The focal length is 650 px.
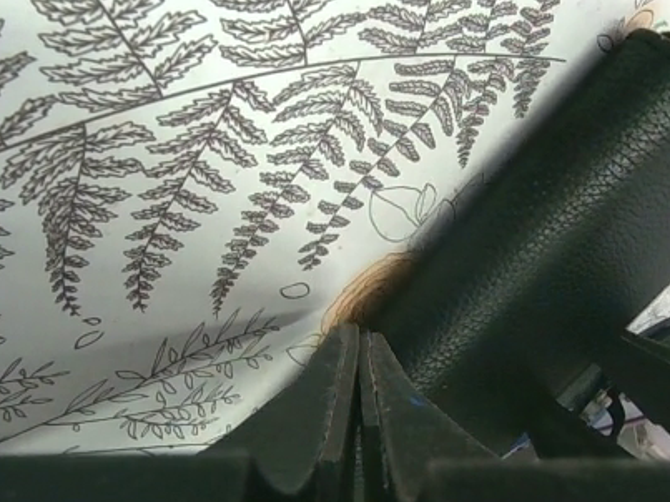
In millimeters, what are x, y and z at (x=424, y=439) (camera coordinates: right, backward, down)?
(12, -83, 24)

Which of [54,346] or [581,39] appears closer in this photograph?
[54,346]

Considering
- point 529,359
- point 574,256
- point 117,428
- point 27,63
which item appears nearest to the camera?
point 27,63

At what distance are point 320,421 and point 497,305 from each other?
0.294 ft

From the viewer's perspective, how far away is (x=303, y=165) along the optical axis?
121 millimetres

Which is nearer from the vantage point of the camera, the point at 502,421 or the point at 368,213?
the point at 368,213

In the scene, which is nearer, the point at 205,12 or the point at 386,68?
the point at 205,12

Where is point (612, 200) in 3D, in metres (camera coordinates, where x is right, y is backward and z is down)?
(0.073, -0.168, -0.013)

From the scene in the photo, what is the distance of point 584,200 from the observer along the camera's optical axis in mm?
162

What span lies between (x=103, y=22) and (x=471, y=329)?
117 millimetres

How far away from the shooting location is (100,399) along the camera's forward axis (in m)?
0.128

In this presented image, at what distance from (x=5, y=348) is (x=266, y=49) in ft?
0.206

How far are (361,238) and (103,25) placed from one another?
3.10 inches

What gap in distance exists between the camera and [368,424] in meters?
0.090

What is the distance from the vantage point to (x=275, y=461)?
0.075m

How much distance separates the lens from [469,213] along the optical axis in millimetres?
168

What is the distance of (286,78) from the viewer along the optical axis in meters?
0.105

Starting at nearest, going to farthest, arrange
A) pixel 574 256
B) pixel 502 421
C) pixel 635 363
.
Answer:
pixel 574 256, pixel 502 421, pixel 635 363

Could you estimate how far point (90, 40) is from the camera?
0.270 feet

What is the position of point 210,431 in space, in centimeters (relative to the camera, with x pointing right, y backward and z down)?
(-3.1, -16.2, 4.5)

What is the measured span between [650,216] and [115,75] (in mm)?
161

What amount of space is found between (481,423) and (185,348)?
0.116 meters

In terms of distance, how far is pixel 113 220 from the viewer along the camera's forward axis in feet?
0.336
